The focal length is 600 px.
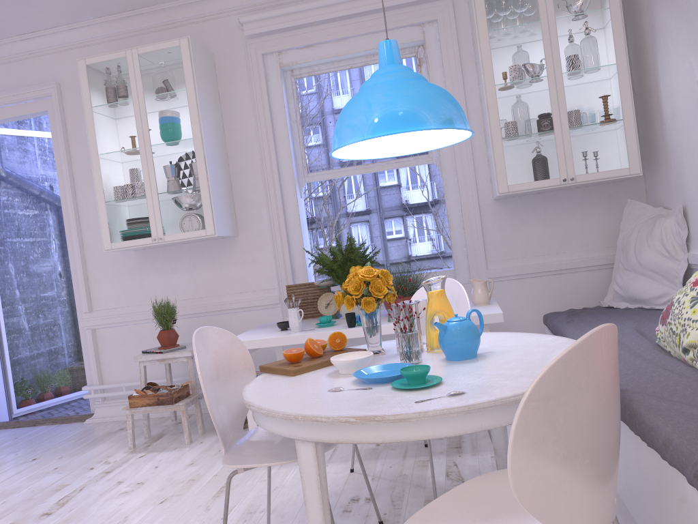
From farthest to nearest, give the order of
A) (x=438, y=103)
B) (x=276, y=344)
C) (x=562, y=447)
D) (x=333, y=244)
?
(x=333, y=244) > (x=276, y=344) > (x=438, y=103) > (x=562, y=447)

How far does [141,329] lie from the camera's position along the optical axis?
450cm

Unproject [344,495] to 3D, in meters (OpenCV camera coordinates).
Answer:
(-0.02, 0.99, 2.58)

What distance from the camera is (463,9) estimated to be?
3.99m

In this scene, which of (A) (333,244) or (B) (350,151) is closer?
(B) (350,151)

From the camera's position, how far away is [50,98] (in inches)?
181

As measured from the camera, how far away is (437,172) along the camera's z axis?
7.36 m

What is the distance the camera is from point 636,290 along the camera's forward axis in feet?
11.2

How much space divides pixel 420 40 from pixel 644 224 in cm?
186

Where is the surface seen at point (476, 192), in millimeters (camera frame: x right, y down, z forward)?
(844, -459, 4012)

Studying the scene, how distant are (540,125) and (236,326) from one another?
96.7 inches

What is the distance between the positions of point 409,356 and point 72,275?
351 cm

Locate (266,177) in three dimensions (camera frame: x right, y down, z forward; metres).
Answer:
(-0.59, -0.60, 4.27)

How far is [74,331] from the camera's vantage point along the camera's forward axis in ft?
18.0

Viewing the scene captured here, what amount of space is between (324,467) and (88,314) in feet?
11.6

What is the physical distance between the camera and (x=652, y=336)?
8.69 ft

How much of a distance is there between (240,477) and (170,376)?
4.88 ft

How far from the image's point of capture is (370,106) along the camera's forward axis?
7.07ft

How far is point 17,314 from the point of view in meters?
5.11

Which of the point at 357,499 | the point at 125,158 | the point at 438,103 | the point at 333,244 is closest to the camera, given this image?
the point at 438,103

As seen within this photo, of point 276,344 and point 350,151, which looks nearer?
point 350,151

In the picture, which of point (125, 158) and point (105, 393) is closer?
point (125, 158)

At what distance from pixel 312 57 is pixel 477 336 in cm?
288
